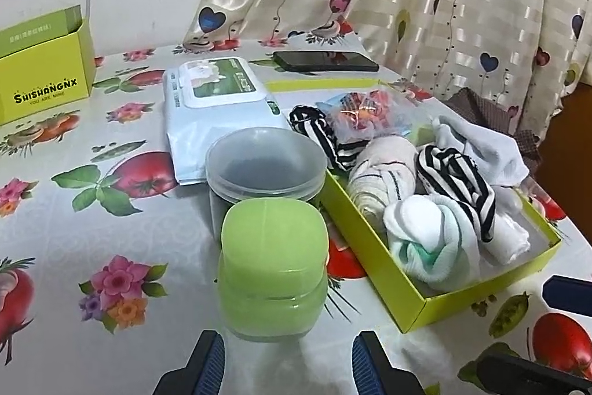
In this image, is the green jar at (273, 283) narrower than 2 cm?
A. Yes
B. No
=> B. No
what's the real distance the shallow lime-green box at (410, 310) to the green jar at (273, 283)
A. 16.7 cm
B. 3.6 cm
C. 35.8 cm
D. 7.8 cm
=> D. 7.8 cm
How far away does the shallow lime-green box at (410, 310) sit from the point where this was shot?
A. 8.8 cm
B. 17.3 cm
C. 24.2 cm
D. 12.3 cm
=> B. 17.3 cm
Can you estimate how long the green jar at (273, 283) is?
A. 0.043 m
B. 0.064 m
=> B. 0.064 m
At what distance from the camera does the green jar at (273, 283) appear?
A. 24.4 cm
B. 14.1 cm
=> B. 14.1 cm
